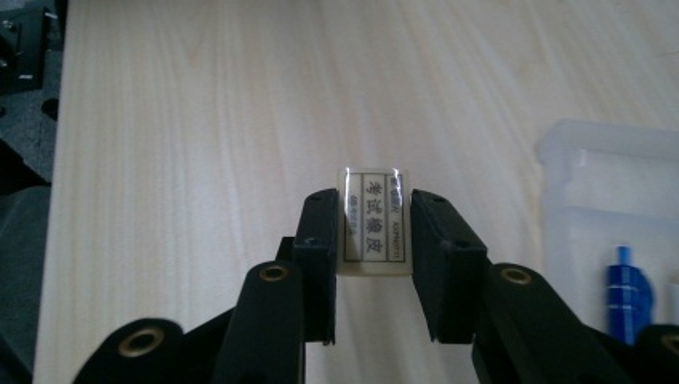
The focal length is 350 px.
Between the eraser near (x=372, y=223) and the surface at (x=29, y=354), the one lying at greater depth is the surface at (x=29, y=354).
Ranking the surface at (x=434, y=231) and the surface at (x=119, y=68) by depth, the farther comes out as the surface at (x=119, y=68).
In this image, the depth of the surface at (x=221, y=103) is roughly 17.9 centimeters.
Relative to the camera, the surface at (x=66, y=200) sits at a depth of 15.8 centimeters.
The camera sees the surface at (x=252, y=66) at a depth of 18.8 centimeters.
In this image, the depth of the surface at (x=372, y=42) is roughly 19.5 centimeters.
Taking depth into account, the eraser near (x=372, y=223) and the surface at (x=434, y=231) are 1.7 centimeters apart.
